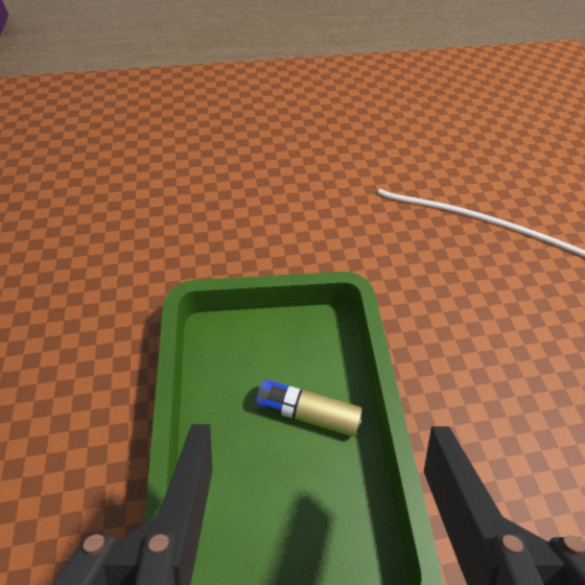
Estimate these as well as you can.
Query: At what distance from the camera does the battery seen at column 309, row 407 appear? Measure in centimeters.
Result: It's roughly 22.0 centimeters from the lens.
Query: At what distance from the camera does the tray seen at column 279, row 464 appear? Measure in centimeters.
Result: It's roughly 21.8 centimeters from the lens.
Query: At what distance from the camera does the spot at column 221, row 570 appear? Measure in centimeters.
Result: It's roughly 19.2 centimeters from the lens.
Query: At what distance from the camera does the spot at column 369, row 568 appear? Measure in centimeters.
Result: It's roughly 19.4 centimeters from the lens.
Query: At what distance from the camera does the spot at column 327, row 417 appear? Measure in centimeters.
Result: It's roughly 21.8 centimeters from the lens.
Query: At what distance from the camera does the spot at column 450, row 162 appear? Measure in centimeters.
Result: It's roughly 35.4 centimeters from the lens.
